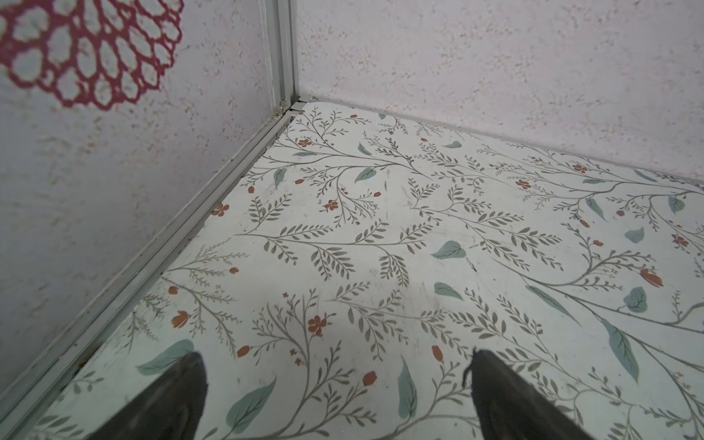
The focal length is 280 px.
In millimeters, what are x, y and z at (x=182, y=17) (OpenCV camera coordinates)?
(-160, -180, 254)

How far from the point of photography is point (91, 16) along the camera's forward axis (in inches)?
7.36

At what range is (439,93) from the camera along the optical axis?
407 millimetres

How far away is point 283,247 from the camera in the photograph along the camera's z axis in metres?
0.247

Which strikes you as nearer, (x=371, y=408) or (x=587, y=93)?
(x=371, y=408)

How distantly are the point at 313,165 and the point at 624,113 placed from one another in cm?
40.5

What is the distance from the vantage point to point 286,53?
1.318 ft

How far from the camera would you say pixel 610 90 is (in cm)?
35.6

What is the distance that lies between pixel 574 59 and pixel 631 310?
0.279 m

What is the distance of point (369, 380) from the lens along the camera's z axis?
0.186 metres

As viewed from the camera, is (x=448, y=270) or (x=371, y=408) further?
(x=448, y=270)

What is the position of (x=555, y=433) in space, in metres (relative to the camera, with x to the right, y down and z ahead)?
(0.044, 0.042, 0.064)

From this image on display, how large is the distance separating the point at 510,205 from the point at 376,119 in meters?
0.202

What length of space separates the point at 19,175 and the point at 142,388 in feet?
0.505

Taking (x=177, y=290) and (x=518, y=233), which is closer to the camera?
(x=177, y=290)

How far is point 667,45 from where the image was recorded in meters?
0.318

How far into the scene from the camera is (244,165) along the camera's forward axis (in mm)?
316

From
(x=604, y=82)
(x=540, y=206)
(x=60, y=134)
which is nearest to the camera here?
(x=60, y=134)

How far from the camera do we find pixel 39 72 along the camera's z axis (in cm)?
17.0

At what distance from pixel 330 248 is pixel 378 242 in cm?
4.4

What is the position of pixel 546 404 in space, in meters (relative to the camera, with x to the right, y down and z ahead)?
(0.047, 0.041, 0.071)

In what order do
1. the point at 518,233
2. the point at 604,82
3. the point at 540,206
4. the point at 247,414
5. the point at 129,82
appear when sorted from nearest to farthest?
the point at 247,414 → the point at 129,82 → the point at 518,233 → the point at 540,206 → the point at 604,82

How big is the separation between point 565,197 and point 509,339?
0.637ft
